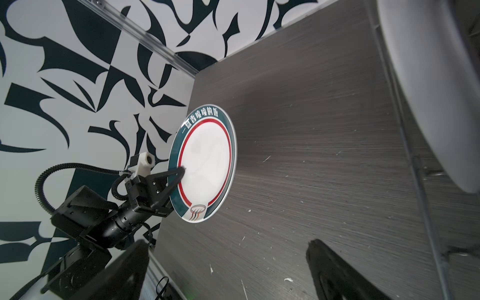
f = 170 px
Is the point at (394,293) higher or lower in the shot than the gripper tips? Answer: Lower.
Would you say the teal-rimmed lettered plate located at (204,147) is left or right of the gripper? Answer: Left.
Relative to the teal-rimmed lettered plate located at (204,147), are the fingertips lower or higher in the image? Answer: Lower.
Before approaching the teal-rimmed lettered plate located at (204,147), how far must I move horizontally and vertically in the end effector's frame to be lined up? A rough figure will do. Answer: Left by 0.05 m, down by 0.06 m.
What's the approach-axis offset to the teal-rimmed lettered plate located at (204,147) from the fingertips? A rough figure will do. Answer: 0.24 m.
